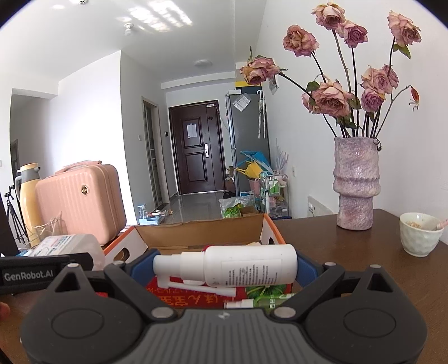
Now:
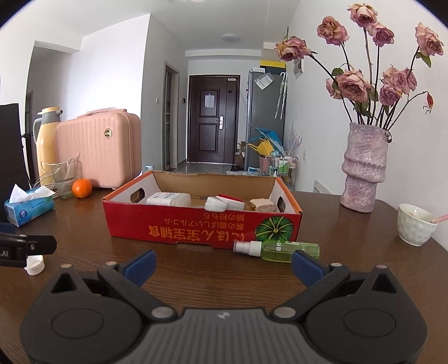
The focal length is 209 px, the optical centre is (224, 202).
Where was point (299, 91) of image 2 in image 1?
[278, 107]
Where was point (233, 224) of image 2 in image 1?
hidden
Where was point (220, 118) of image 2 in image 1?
[205, 146]
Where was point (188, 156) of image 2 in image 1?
[179, 188]
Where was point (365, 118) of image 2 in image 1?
[350, 130]
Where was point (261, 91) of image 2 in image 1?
[241, 113]
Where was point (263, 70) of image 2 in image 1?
[239, 91]
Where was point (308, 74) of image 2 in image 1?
[283, 89]
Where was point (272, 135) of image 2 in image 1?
[258, 156]
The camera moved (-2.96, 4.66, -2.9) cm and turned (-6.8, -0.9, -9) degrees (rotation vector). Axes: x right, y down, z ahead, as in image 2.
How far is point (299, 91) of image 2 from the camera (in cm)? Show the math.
In image 1: (278, 107)
Lens distortion: too large to triangulate
Depth ≈ 194.2 cm
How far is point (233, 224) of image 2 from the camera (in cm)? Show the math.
In image 1: hidden, so can't triangulate
Depth ≈ 30.6 cm
